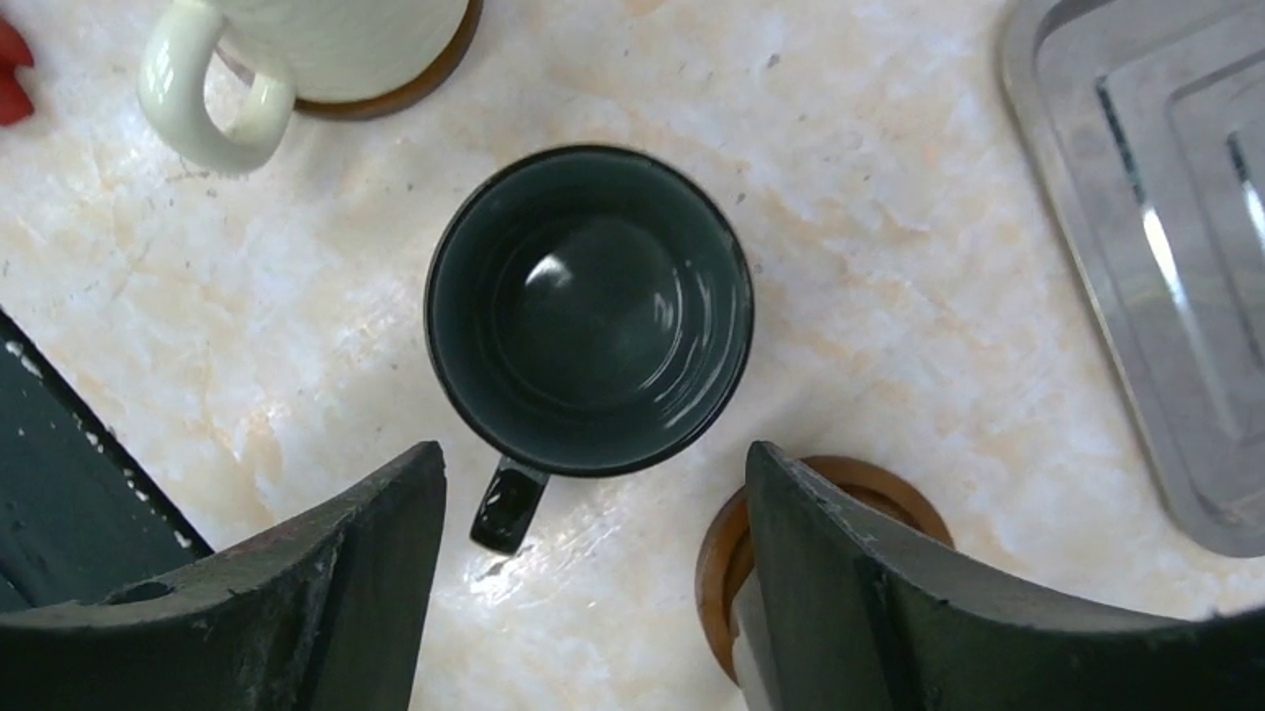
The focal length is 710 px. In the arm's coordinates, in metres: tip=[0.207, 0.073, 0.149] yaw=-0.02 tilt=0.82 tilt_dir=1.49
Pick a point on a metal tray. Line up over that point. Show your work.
Metal tray: pixel (1151, 48)
Spot straight below the gripper: (581, 397)
Gap right in the picture ≈ 0.235 m
Gap up in the picture ≈ 0.144 m
Picture right, in the arm's axes = (cos(yaw), sin(yaw)) = (cos(-0.02), sin(-0.02)) = (1.000, -0.020)
Picture up, in the arm's axes = (-sin(yaw), cos(yaw)) = (0.020, 1.000)
Move = gap right · picture right + gap up · picture up = 0.235 · (1.000, -0.020) + 0.144 · (0.020, 1.000) = (0.238, 0.139) m
Target = tip + move = (0.207, 0.073) + (0.238, 0.139) = (0.445, 0.212) m
Length of the move = √(0.238² + 0.139²) = 0.276 m
Already lined up (within 0.02 m)? 0.276 ≥ 0.02, so no
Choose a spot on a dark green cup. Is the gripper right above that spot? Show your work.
Dark green cup: pixel (587, 281)
Spot straight below the gripper: (581, 397)
Gap right in the picture ≈ 0.002 m
Gap up in the picture ≈ 0.044 m
Picture right, in the arm's axes = (cos(yaw), sin(yaw)) = (cos(-0.02), sin(-0.02)) = (1.000, -0.020)
Picture up, in the arm's axes = (-sin(yaw), cos(yaw)) = (0.020, 1.000)
Move = gap right · picture right + gap up · picture up = 0.002 · (1.000, -0.020) + 0.044 · (0.020, 1.000) = (0.003, 0.044) m
Target = tip + move = (0.207, 0.073) + (0.003, 0.044) = (0.210, 0.117) m
Length of the move = √(0.003² + 0.044²) = 0.044 m
Lined up (within 0.02 m)? 0.044 ≥ 0.02, so no
